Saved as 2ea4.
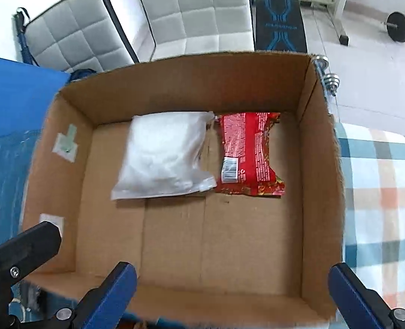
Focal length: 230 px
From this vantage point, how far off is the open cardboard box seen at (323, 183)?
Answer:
7.4 inches
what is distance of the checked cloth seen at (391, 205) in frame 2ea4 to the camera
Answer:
9.0 inches
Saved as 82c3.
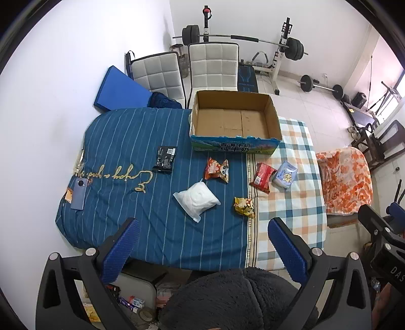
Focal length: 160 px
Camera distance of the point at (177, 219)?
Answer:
20.2 inches
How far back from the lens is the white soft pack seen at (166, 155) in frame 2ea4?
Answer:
9.9 inches
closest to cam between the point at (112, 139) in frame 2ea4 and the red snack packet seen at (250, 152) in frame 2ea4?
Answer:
the red snack packet seen at (250, 152) in frame 2ea4
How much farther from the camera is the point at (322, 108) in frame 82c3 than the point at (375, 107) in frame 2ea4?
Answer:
26.9 inches
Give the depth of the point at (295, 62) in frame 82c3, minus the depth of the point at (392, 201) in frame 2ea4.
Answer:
57.7 inches
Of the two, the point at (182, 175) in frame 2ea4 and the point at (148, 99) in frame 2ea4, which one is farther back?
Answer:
the point at (148, 99) in frame 2ea4
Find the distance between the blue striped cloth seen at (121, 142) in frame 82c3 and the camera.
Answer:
25.3 inches
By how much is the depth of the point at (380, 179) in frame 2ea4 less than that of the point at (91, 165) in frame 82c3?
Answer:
14.5 inches
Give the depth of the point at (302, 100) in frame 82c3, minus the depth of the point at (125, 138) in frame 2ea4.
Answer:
57.2 inches
